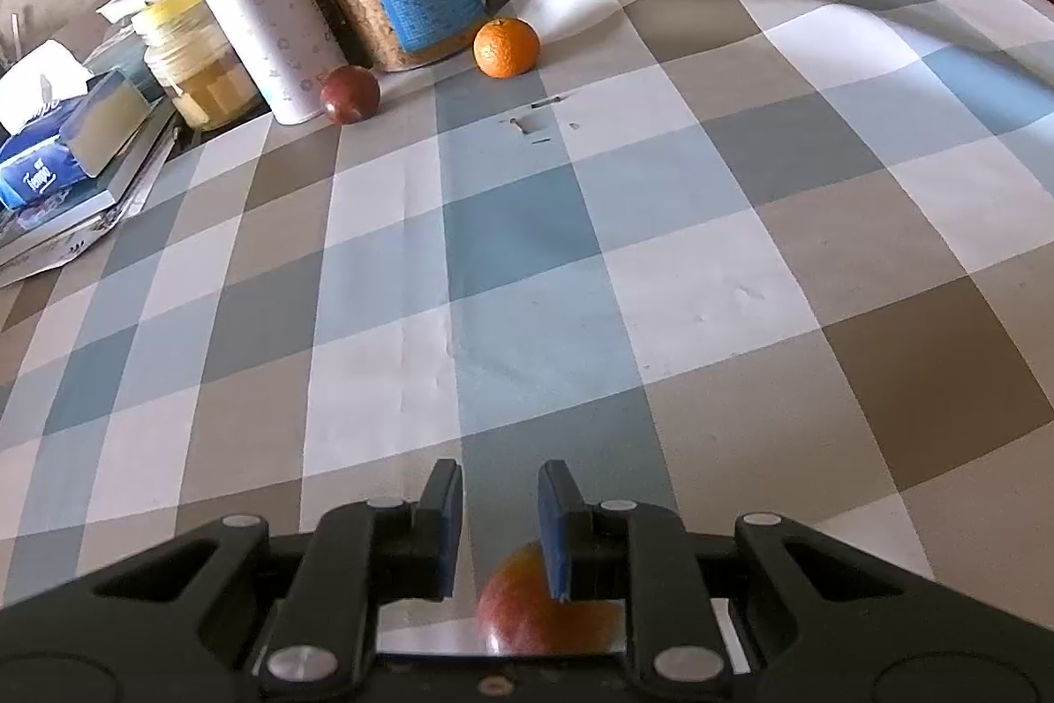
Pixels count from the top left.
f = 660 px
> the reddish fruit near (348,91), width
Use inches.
1.4 in
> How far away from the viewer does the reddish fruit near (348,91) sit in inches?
14.5 in
